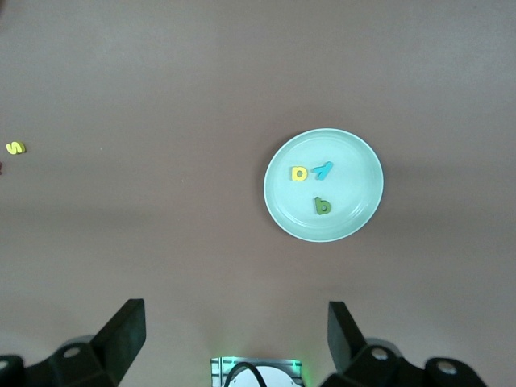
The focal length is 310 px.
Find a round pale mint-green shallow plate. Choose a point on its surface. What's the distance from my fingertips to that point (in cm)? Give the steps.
Where the fingertips would meet: at (239, 308), depth ≈ 16.4 cm
Round pale mint-green shallow plate: at (351, 187), depth ≈ 53.0 cm
Forward = object depth - fingertip depth = 53.0 - 16.4 = 36.6 cm
Right of the fingertips ≈ 16.7 cm
Down from the fingertips ≈ -7.2 cm
Distance = √(forward² + right² + down²) = √(36.6² + 16.7² + (-7.2)²) = 40.9 cm
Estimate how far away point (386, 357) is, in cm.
10.1
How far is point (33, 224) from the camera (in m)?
0.576
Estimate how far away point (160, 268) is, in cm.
59.9
